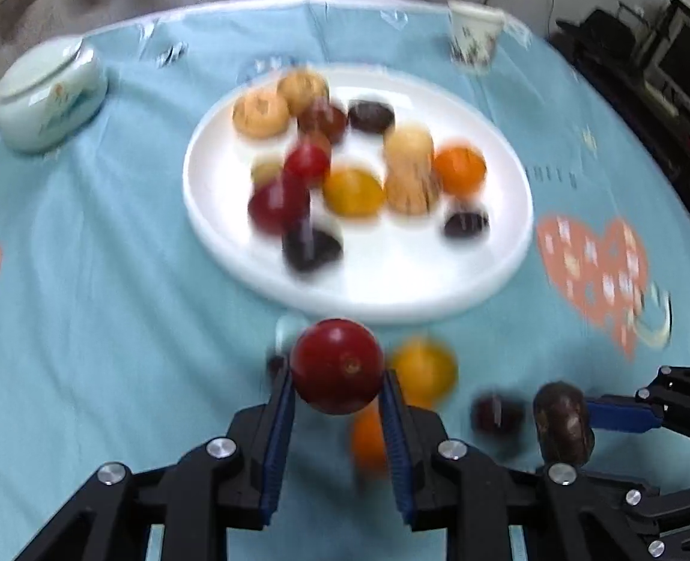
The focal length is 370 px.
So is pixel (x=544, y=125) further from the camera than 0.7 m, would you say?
no
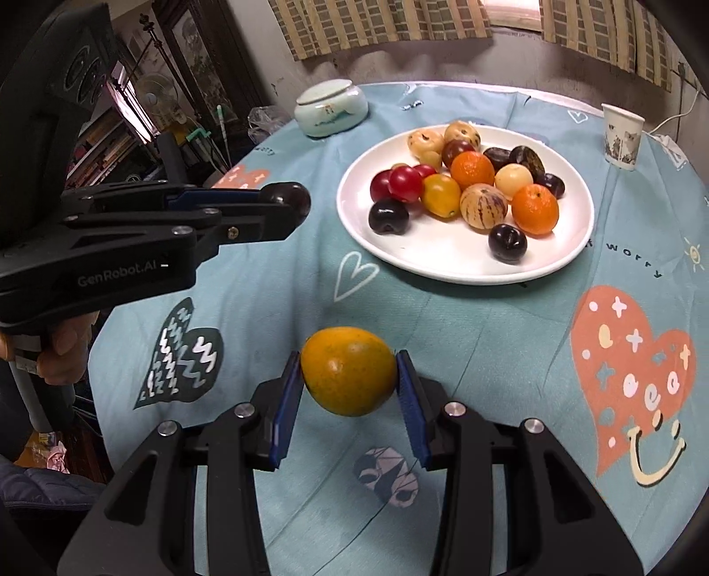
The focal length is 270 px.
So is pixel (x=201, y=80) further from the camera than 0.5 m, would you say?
yes
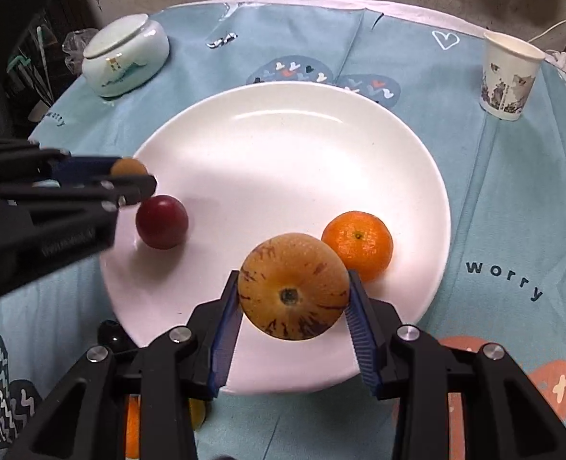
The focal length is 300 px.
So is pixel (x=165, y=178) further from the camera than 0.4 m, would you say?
no
